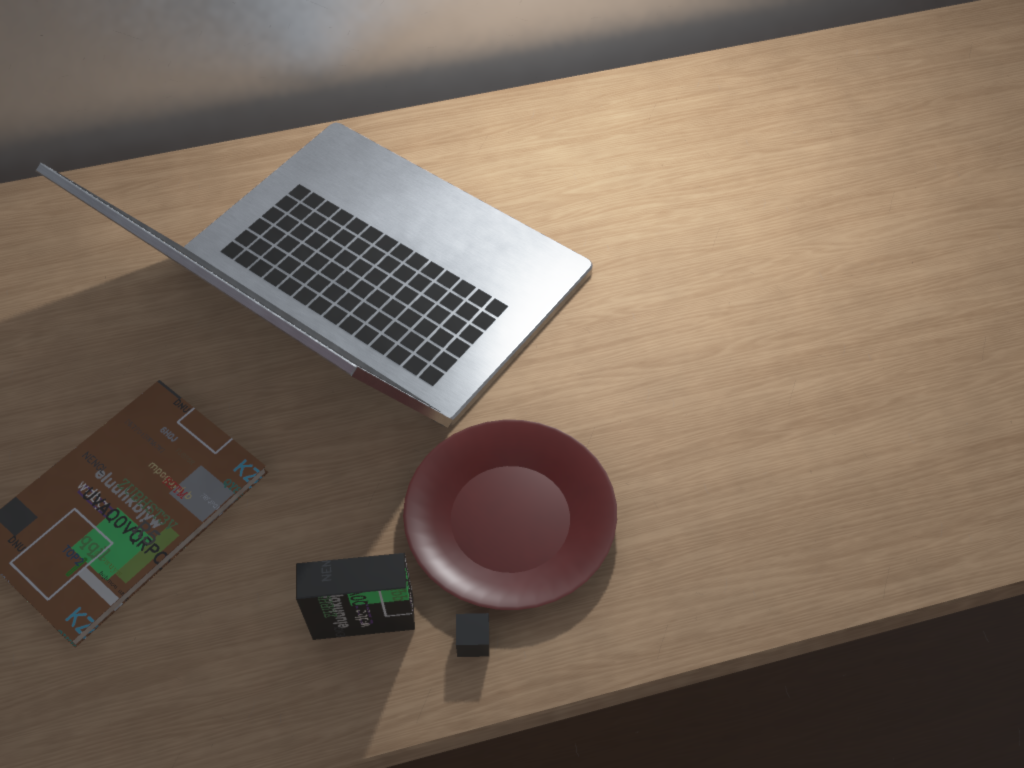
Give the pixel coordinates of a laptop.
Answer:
(378, 269)

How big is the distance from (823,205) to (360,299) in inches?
18.55

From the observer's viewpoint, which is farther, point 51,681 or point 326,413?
point 326,413

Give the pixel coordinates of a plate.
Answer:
[510,514]

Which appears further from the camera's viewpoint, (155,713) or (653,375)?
(653,375)

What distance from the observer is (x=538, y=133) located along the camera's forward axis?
3.855 feet

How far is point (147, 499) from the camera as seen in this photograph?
3.009 ft

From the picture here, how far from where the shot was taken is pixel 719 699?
1699 millimetres

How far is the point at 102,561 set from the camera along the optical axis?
88.6 centimetres

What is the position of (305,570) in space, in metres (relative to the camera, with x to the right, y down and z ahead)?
(-0.150, 0.135, 0.806)

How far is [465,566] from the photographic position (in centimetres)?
88.5

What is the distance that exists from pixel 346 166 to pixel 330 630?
0.500 m

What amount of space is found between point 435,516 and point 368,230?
320mm

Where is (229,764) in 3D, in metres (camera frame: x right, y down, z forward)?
(-0.205, 0.276, 0.807)

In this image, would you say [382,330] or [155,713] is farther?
[382,330]

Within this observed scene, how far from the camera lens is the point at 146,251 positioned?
3.561ft

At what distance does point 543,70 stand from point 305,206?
0.337 m

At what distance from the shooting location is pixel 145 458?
3.082 ft

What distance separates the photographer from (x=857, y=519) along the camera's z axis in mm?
916
